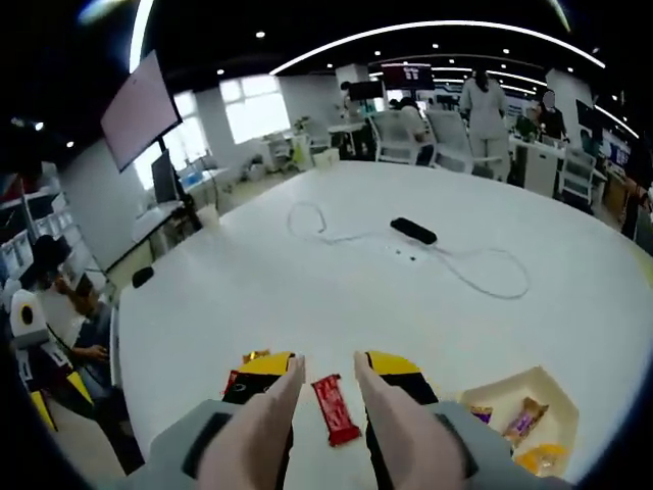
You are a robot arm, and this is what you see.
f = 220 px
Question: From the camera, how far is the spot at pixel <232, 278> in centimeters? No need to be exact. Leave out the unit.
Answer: 44

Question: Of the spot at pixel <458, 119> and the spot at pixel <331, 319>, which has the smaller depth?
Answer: spot at pixel <331, 319>

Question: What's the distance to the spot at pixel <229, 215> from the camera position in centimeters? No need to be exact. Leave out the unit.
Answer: 76

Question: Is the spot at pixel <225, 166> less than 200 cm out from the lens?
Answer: No

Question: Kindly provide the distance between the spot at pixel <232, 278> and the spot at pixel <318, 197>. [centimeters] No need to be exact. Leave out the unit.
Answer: 40

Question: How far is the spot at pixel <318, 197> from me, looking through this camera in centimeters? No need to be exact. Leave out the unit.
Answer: 70

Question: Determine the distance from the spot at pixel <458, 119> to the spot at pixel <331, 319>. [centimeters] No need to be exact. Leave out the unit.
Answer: 146

